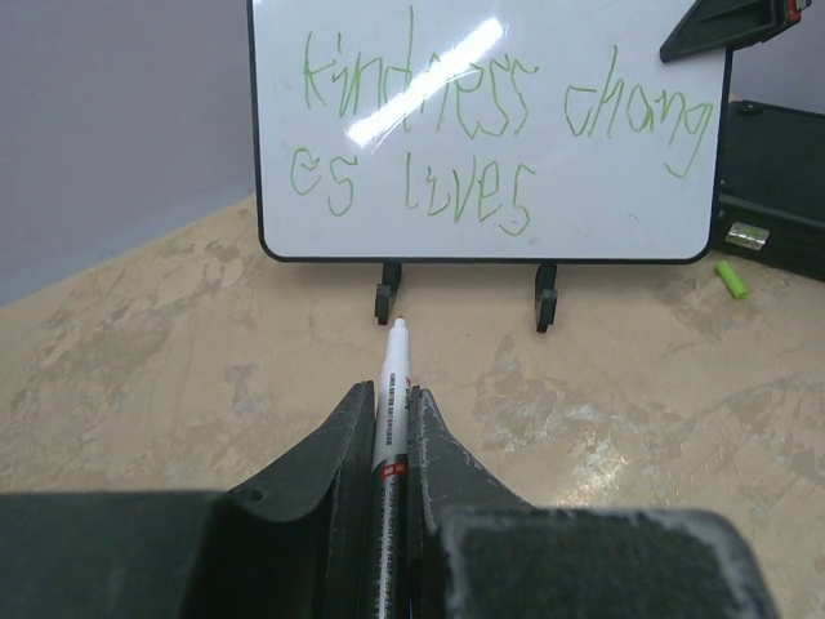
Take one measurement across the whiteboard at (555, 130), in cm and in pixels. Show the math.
Actual size ≈ 40.5 cm
Edge pixels: (255, 130), (718, 130)
Size in pixels = 718 - 255 = 463 px
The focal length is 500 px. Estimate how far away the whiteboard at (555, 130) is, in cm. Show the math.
Depth = focal length × actual size / size in pixels = 500 × 40.5 / 463 = 43.7 cm
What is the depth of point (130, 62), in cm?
50.5
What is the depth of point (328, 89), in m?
0.43
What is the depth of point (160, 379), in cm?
46.2
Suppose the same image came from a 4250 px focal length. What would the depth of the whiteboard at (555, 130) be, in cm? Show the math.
Depth = focal length × actual size / size in pixels = 4250 × 40.5 / 463 = 371.8 cm
